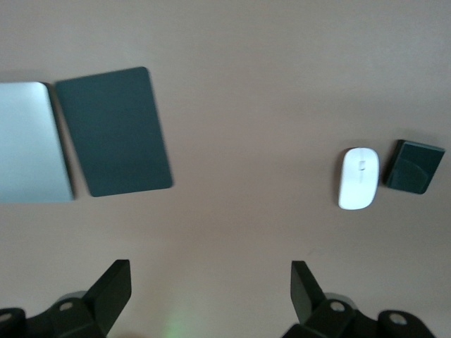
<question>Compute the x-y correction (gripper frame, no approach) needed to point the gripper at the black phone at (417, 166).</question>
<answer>Right 32.8 cm and up 4.6 cm</answer>
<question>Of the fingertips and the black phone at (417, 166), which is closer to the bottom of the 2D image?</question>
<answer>The fingertips</answer>
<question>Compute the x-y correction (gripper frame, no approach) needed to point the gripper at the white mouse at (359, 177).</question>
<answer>Right 22.7 cm and up 2.7 cm</answer>
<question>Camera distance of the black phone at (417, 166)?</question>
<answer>Roughly 45.4 cm</answer>
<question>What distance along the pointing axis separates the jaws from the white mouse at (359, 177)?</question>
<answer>Roughly 29.0 cm</answer>
